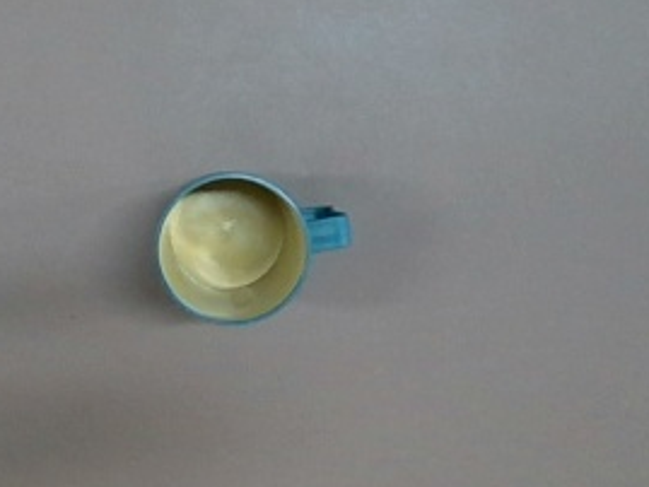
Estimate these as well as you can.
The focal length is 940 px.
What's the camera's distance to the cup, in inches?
23.1

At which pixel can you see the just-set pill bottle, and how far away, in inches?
no just-set pill bottle visible

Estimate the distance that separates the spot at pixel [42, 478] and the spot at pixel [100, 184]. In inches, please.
7.8

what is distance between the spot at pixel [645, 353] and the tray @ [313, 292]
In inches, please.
can't see any tray

